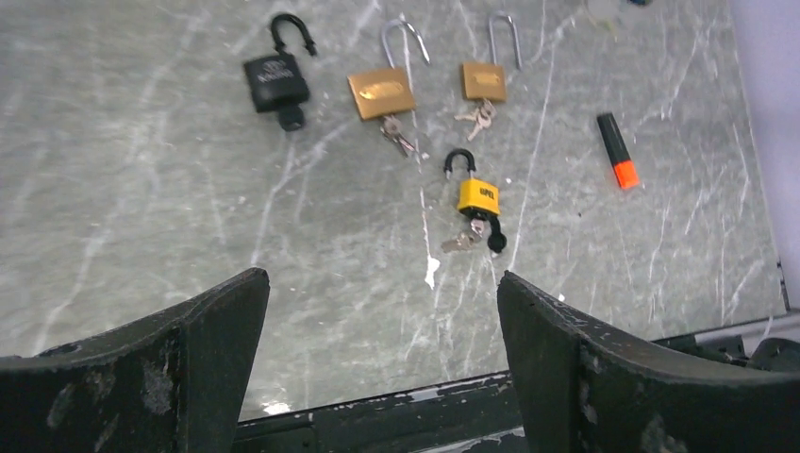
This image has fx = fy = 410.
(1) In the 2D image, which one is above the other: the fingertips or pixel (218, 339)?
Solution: The fingertips appear above pixel (218, 339) in the 2D image.
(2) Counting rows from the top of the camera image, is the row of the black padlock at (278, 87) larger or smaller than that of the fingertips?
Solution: The row number is smaller for the black padlock at (278, 87).
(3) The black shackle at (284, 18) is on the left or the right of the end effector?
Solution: Left, judging by the image.
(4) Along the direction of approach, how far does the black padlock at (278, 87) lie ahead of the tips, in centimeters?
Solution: Approximately 27.9 cm.
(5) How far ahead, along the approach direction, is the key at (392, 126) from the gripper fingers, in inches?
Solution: 11.6 in from the fingertips.
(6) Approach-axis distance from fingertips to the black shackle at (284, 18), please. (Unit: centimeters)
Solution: Around 36.7 cm forward.
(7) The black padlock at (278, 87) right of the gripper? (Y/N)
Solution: N.
